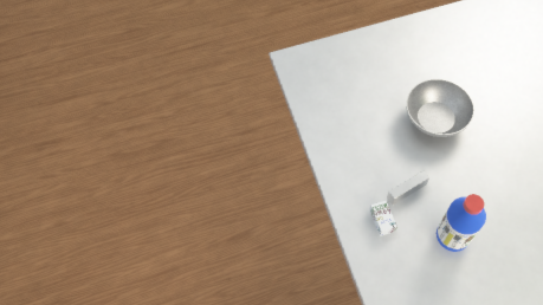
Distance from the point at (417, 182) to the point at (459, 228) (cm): 14.8 cm
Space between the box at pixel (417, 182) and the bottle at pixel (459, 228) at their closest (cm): 7.6 cm
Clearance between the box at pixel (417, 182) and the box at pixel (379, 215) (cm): 1.2 cm
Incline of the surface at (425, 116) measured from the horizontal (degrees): 1°
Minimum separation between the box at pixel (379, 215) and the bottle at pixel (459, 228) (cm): 7.5 cm
